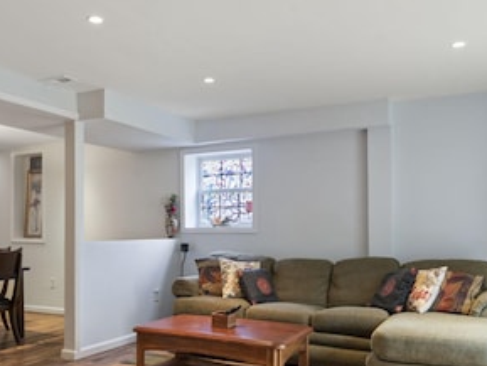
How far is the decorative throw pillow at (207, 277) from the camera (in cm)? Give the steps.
Edge pixels: (208, 258), (211, 295)
Real size: about 38.1 cm
Size in pixels = sqrt((211 - 208)^2 + (295 - 258)^2) = 37 px
Focal length: about 510 px
Depth = focal length * real size / size in pixels = 510 * 38.1 / 37 = 525.2 cm
